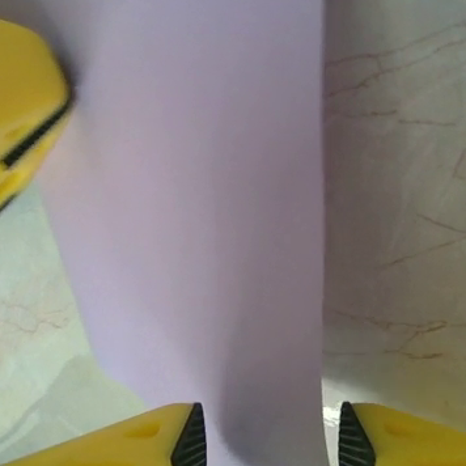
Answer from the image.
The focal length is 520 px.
The paper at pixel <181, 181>: left or right of the hand?

Left

tell me up or down in the wrist image to point at the paper

Up

Project the fingertip-to-paper vector onto the approach axis: how long is it?

About 0.031 m

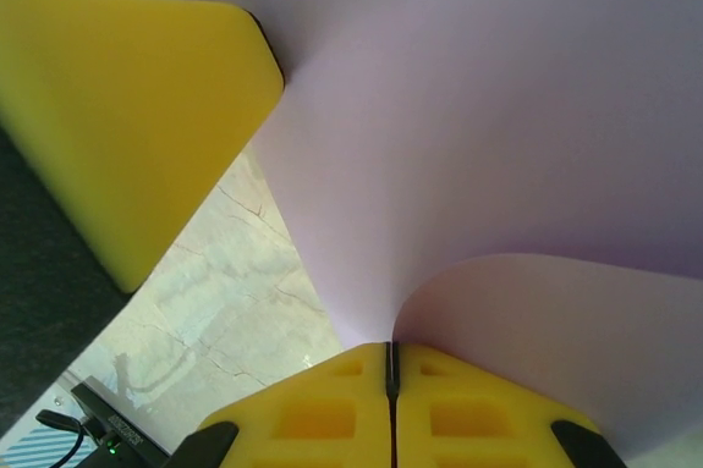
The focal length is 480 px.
The paper at pixel <651, 352>: left or right of the hand?

Right

tell me up or down in the wrist image to point at the paper at pixel <651, 352>

Up

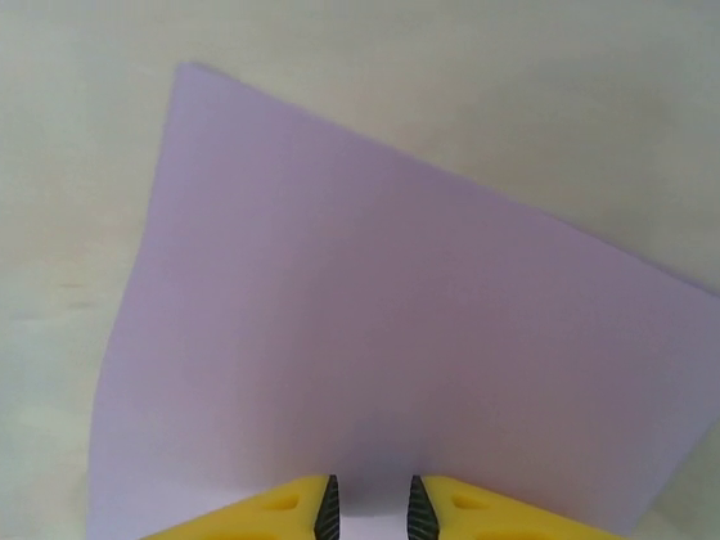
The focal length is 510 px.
tell me up or down in the wrist image to point at the paper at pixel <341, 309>

Up

